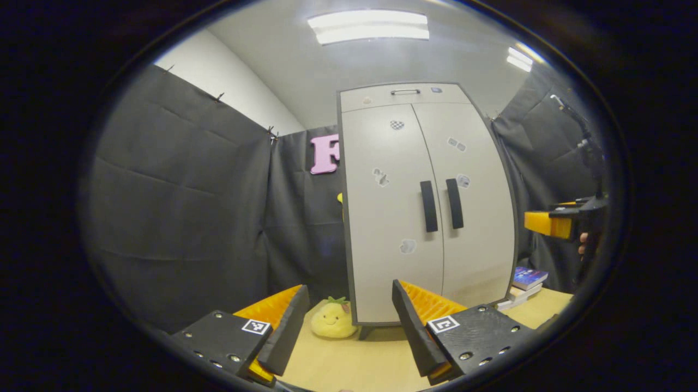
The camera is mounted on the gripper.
**Question:** Pick the farther one: point [314, 277] or point [204, 200].
**Answer:** Point [314, 277]

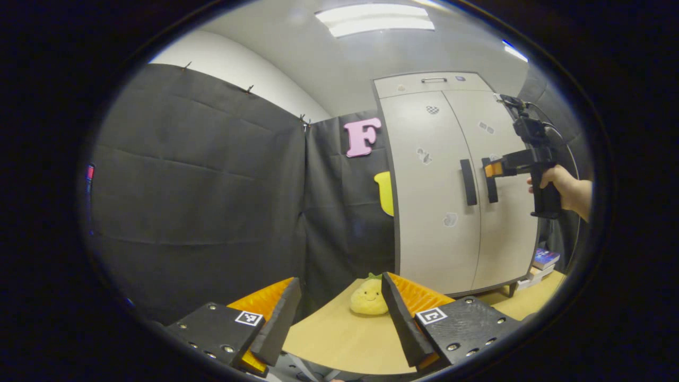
**Question:** Pick the farther one: point [451, 161] or point [326, 189].
**Answer:** Point [326, 189]

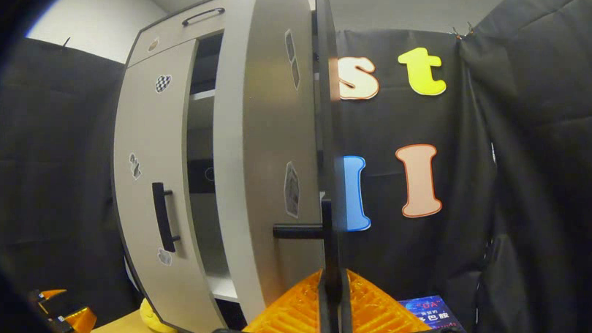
**Question:** Pick the farther one: point [226, 99] or point [418, 153].
**Answer:** Point [418, 153]

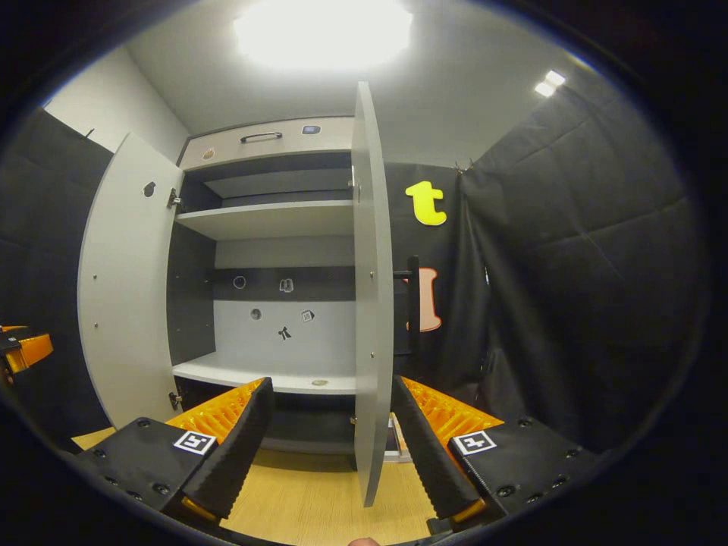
**Question:** Pick the farther one: point [146, 290] or point [410, 248].
**Answer:** Point [410, 248]

